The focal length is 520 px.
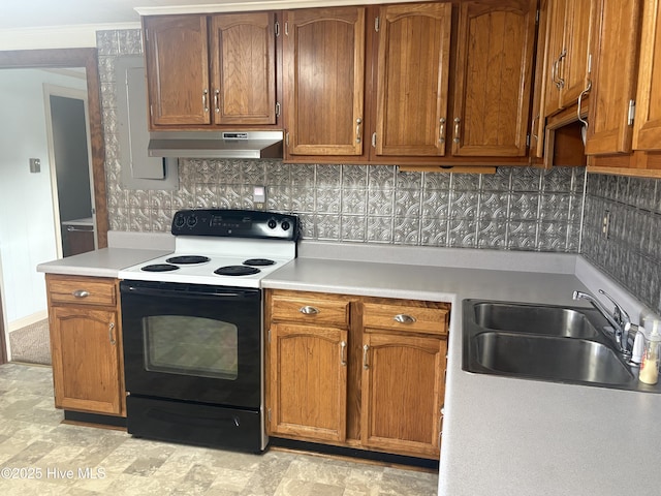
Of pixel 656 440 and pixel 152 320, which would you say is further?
pixel 152 320

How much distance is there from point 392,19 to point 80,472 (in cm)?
255

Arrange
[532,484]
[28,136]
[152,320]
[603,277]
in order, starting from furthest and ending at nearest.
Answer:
[28,136], [152,320], [603,277], [532,484]

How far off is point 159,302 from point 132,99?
4.23ft

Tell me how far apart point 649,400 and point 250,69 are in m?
2.17

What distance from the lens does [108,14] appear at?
2758 mm

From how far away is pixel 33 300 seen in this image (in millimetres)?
4309

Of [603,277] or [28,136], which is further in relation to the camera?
[28,136]

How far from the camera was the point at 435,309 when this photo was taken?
7.34ft

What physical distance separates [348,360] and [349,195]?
0.94m

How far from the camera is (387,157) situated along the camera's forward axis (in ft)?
8.19

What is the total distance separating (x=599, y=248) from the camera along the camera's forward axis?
229 centimetres

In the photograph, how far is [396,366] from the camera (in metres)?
2.34

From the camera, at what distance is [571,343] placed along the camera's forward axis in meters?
1.61

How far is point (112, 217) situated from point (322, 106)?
159cm

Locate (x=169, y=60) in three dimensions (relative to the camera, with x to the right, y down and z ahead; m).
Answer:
(-0.82, -0.96, 2.64)

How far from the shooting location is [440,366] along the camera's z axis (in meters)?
2.27

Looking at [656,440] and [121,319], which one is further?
[121,319]

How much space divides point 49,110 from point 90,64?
157 centimetres

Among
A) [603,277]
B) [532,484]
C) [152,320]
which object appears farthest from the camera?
[152,320]

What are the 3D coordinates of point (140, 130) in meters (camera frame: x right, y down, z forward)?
(-1.12, -0.69, 3.04)

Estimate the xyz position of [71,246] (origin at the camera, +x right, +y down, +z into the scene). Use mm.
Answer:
(-2362, -14, 4703)

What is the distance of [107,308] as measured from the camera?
8.60ft
